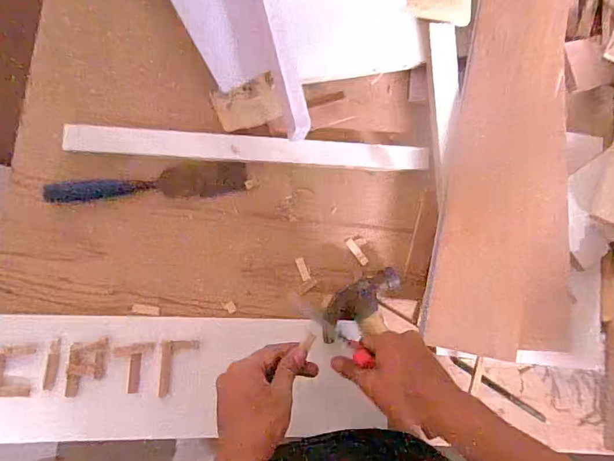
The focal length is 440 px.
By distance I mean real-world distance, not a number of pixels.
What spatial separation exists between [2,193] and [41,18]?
0.229 meters

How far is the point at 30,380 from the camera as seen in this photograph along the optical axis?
519 millimetres

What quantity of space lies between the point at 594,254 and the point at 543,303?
4.04 inches

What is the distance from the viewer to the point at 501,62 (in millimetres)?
612

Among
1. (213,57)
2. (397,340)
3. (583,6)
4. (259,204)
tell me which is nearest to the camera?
(397,340)

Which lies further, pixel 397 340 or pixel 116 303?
pixel 116 303

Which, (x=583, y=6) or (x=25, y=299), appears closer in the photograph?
(x=25, y=299)

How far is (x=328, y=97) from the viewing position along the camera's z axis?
63.2 cm

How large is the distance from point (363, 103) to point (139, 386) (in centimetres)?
48.4

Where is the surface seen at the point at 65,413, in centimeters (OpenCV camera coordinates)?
(-28.6, 21.7, 52.0)

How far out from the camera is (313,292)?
0.595m

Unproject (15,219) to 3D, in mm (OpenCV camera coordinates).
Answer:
(-362, -13, 546)

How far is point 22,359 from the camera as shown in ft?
1.709

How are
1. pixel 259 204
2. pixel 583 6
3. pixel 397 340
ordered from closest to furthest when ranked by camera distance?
pixel 397 340, pixel 259 204, pixel 583 6

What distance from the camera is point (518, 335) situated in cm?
58.3

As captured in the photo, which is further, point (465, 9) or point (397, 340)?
point (465, 9)

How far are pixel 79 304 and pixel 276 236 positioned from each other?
0.887ft

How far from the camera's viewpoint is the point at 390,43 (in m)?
0.614

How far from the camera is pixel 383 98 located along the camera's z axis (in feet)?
2.116

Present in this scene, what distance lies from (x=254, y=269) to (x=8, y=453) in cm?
35.5

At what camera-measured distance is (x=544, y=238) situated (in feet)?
1.970

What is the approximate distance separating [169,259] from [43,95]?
27.3 centimetres

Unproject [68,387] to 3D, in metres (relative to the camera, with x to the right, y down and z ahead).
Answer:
(-0.287, 0.189, 0.528)
